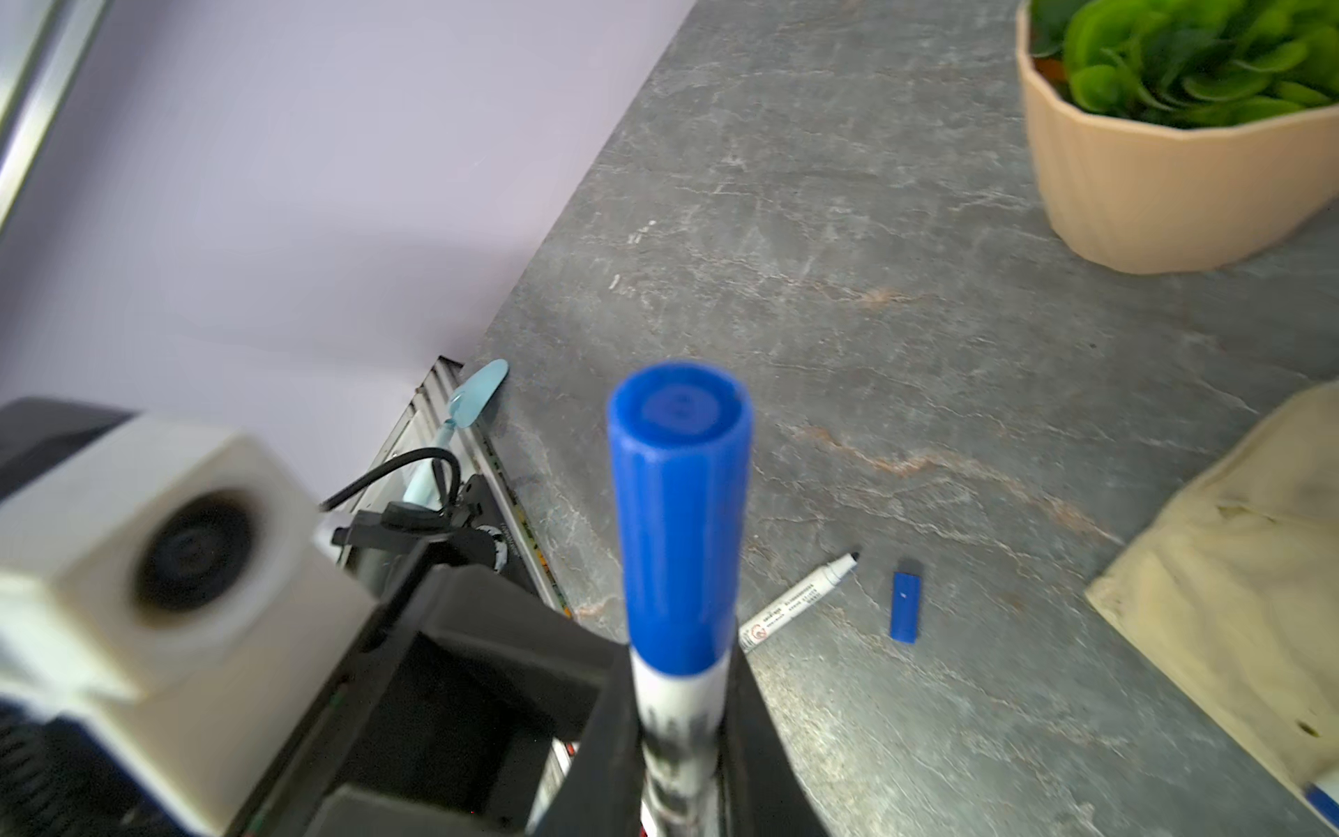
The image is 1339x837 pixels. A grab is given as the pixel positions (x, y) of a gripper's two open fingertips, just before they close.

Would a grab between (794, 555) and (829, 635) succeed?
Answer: Yes

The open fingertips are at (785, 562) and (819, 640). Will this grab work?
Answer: Yes

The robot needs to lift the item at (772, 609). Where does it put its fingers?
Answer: [[788, 571], [820, 626]]

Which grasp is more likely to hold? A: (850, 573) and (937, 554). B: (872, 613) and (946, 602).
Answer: B

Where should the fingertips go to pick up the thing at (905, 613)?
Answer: [[874, 598], [943, 617]]

